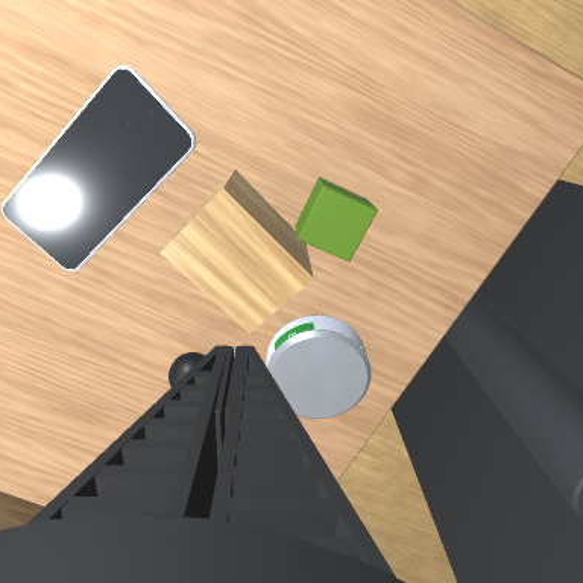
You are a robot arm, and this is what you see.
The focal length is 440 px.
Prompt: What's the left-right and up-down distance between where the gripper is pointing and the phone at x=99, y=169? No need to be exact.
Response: 5 inches left, then 1 inch up.

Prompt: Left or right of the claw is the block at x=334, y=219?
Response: Right.

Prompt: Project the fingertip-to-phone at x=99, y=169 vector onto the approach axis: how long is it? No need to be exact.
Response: Approx. 9 inches.

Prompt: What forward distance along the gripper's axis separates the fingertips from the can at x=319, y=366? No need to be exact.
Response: Approx. 8 inches.

